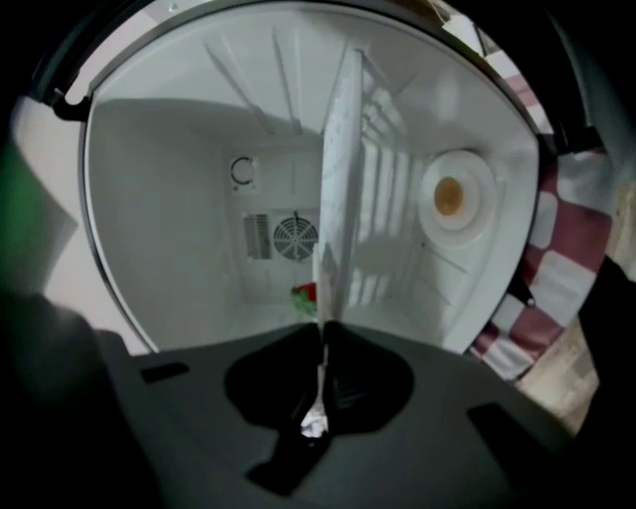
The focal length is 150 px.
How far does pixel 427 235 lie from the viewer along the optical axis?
0.758 feet

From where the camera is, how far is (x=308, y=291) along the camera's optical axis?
150 mm

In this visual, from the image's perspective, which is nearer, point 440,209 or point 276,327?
point 440,209

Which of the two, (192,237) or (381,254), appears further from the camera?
(381,254)

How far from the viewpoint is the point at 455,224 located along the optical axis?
7.00 inches

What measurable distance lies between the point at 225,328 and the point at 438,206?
408 millimetres

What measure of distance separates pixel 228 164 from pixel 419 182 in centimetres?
35.0

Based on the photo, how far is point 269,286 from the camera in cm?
30.7

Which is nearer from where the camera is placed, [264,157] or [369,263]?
[264,157]

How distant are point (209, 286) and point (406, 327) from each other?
1.249 feet

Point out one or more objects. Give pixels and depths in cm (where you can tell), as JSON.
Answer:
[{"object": "round lamp", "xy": [451, 197], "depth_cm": 16.7}, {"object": "strawberry", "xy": [303, 294], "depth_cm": 14.9}, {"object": "plate", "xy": [475, 221]}]

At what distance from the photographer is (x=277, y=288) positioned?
1.021 ft

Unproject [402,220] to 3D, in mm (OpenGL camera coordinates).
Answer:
(165, 64, -278)

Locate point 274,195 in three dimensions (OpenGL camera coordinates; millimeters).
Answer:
(-79, 95, -238)

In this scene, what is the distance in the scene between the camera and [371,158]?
0.229 meters

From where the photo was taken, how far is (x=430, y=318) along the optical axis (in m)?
0.229

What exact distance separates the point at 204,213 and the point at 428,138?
0.329 m

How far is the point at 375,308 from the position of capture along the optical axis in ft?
1.110
